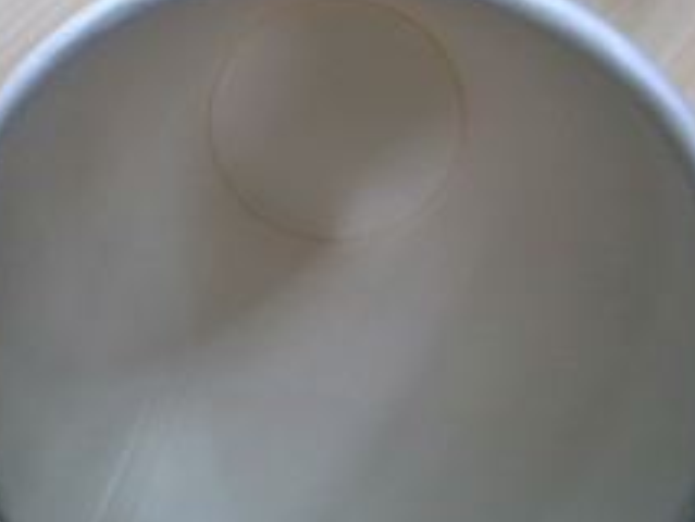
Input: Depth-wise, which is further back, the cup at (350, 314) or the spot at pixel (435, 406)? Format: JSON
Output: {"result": "cup at (350, 314)"}
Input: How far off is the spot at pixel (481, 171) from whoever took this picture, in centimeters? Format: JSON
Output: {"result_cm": 11.8}
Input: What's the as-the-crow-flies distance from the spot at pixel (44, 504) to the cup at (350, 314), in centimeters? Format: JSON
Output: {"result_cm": 6.4}
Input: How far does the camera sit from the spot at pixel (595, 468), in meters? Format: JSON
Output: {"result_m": 0.089}
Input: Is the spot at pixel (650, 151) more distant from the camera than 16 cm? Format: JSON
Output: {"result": false}
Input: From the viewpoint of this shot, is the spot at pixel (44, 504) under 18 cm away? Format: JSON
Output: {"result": true}
